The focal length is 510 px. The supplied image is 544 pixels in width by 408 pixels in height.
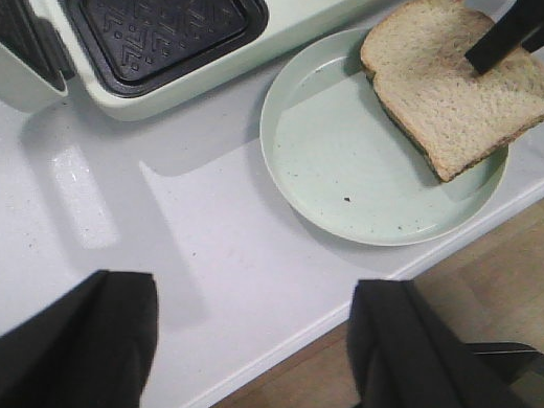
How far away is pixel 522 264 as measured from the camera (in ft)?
3.71

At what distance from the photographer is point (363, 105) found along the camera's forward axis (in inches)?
16.50

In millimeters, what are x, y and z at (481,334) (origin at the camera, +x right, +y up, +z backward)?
(431, -268, -1084)

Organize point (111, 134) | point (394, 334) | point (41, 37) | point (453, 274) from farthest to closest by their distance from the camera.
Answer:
1. point (453, 274)
2. point (111, 134)
3. point (41, 37)
4. point (394, 334)

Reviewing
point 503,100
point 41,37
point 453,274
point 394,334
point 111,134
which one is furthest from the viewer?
point 453,274

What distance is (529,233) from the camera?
1153 mm

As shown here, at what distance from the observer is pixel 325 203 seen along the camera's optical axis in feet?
1.28

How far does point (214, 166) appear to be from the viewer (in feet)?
1.34

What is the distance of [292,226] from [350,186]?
0.05 m

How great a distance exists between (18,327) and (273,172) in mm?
306

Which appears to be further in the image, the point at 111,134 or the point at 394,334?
the point at 111,134

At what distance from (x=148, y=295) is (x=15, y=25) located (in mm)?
289

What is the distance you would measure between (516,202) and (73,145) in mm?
349

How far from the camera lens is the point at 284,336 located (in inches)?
14.31

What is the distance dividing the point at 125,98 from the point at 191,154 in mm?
73

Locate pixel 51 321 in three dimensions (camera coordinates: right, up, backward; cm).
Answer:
(-3.7, -2.0, -8.7)

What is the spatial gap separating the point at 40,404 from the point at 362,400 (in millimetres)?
59

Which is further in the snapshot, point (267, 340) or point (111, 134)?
point (111, 134)

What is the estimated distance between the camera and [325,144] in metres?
0.41

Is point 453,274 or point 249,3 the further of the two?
point 453,274

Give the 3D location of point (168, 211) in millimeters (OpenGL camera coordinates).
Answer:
(-80, -6, -396)

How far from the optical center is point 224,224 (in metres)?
0.39

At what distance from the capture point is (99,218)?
0.40m
